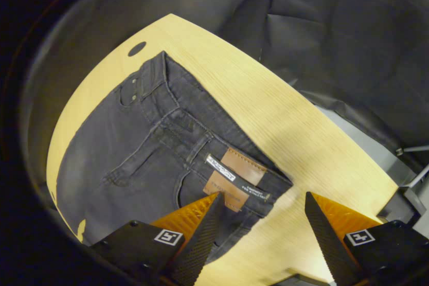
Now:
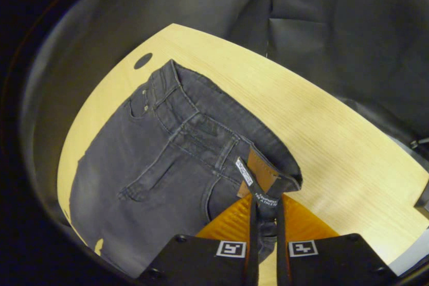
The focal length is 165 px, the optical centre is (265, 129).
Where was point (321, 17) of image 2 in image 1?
[321, 17]
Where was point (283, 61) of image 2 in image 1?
[276, 57]
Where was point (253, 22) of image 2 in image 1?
[250, 17]
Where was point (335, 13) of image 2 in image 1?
[335, 15]
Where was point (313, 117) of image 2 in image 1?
[286, 121]
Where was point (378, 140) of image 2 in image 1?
[348, 149]
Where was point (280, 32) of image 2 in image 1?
[277, 28]
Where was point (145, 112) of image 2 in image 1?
[132, 102]
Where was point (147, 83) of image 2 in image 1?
[138, 72]
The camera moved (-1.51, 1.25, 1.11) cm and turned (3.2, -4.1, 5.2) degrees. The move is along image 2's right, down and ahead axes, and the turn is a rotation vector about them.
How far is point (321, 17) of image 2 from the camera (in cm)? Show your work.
In image 1: (321, 17)
Lens distortion: too large to triangulate
Estimated depth: about 50.5 cm
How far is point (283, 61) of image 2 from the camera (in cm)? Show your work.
In image 1: (276, 57)
Lens distortion: too large to triangulate
Estimated depth: about 85.6 cm
